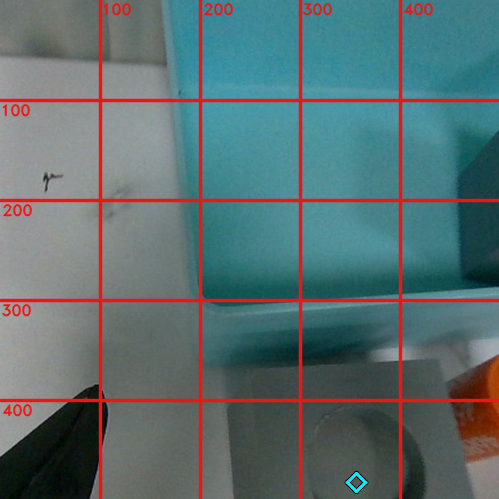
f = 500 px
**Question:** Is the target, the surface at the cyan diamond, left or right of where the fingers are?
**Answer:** My answer: right.

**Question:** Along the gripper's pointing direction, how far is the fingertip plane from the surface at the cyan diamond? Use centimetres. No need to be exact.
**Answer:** It's 6 centimetres.

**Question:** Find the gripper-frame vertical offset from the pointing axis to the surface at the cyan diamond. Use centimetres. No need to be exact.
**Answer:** 10 centimetres down.

